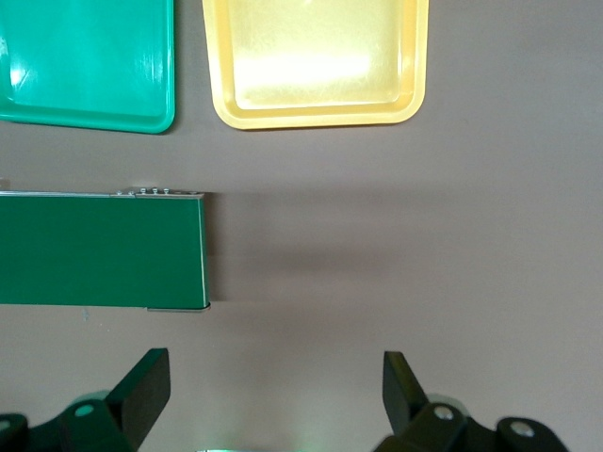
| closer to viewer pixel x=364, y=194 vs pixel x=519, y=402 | Pixel x=364, y=194. |
